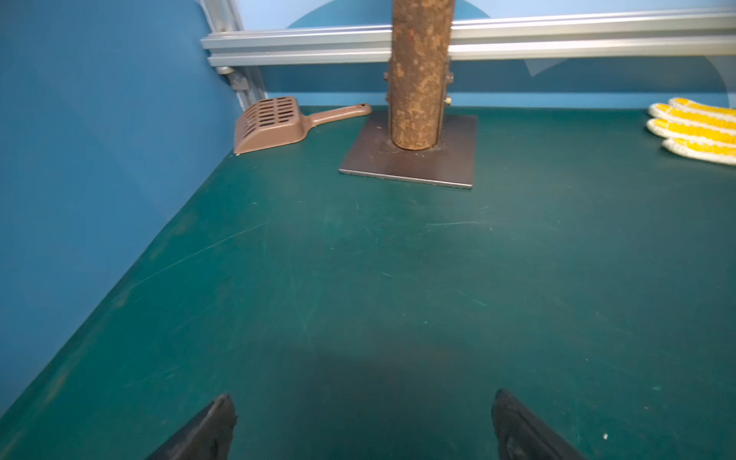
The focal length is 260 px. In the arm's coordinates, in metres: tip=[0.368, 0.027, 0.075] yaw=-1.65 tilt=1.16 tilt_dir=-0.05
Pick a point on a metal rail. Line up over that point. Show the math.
Metal rail: at (607, 34)
Going straight down, the gripper lands at: (373, 413)
Error right in the image: about 0.261 m
Error up in the image: about 0.312 m
Image right, in the arm's axes = (cos(yaw), sin(yaw)) = (cos(-1.65), sin(-1.65)) = (-0.079, -0.997)
Image up, in the arm's axes = (-sin(yaw), cos(yaw)) = (0.997, -0.079)
Move = error right * image right + error up * image up = 0.261 * (-0.079, -0.997) + 0.312 * (0.997, -0.079) = (0.290, -0.285) m
Goal = tip + move = (0.368, 0.027) + (0.290, -0.285) = (0.658, -0.258) m
Distance to move = sqrt(0.290^2 + (-0.285)^2) = 0.407 m
Lined up already (within 0.02 m)? 0.407 >= 0.02, so no
